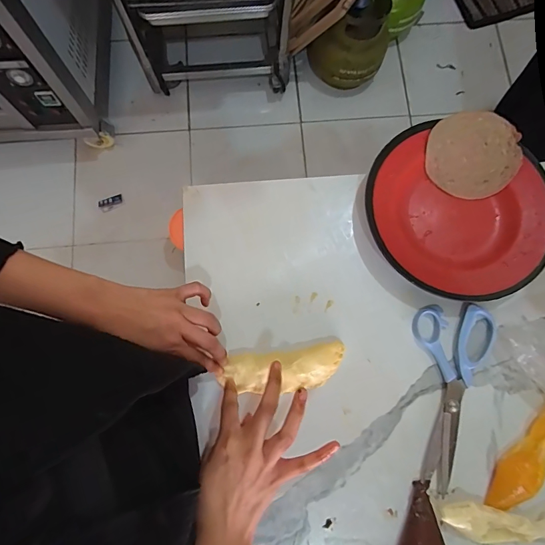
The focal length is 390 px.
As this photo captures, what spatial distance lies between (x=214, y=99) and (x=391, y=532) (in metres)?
1.455

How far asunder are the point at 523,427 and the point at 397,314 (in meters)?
0.174

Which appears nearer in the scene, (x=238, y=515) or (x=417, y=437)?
(x=238, y=515)

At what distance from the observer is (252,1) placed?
109.7 cm

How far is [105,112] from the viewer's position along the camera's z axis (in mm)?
1389

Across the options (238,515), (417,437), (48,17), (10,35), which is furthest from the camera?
(48,17)

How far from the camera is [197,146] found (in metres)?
1.431

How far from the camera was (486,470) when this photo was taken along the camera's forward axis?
396 millimetres

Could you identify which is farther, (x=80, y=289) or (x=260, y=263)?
(x=260, y=263)

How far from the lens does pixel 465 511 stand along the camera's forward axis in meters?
0.372

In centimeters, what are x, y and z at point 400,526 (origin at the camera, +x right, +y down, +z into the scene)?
(12.8, 25.4, 38.4)

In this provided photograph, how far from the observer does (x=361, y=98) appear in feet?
4.759

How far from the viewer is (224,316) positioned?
439mm

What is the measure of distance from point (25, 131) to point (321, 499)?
136.8 centimetres

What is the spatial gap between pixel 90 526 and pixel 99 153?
4.692 feet

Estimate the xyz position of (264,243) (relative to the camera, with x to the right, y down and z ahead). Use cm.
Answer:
(-1.0, -3.4, 46.2)

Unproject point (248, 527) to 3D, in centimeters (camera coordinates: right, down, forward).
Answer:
(-2.0, 21.0, 31.8)

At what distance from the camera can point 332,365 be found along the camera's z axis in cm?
41.3

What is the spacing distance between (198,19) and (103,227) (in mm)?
720

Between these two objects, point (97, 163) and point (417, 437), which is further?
point (97, 163)

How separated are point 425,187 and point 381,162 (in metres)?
0.065

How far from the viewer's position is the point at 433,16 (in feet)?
5.035

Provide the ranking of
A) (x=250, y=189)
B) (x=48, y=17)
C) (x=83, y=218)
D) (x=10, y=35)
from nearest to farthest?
(x=250, y=189) → (x=10, y=35) → (x=48, y=17) → (x=83, y=218)
